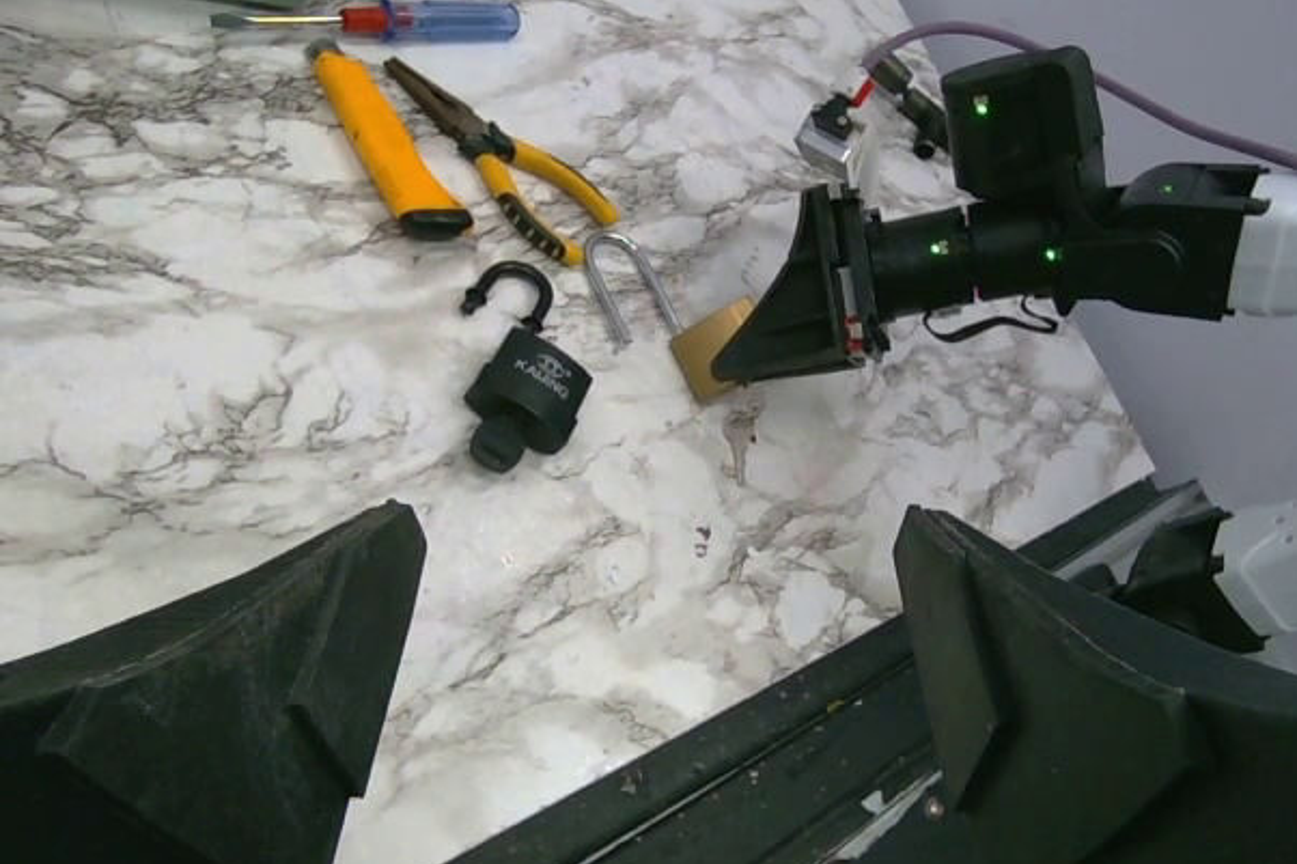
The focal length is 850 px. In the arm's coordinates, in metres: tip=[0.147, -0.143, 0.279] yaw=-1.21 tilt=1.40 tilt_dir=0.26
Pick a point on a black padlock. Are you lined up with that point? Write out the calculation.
Black padlock: at (528, 391)
Where the gripper would land if lowered vertically: (353, 732)
Error right in the image ≈ 0.050 m
Error up in the image ≈ 0.165 m
Image right, in the arm's axes = (cos(yaw), sin(yaw)) = (cos(-1.21), sin(-1.21)) = (0.353, -0.936)
Image up, in the arm's axes = (-sin(yaw), cos(yaw)) = (0.936, 0.353)
Move = error right * image right + error up * image up = 0.050 * (0.353, -0.936) + 0.165 * (0.936, 0.353) = (0.172, 0.011) m
Target = tip + move = (0.147, -0.143) + (0.172, 0.011) = (0.319, -0.132) m
Length of the move = sqrt(0.172^2 + 0.011^2) = 0.172 m
Lined up (within 0.02 m)? 0.172 >= 0.02, so no
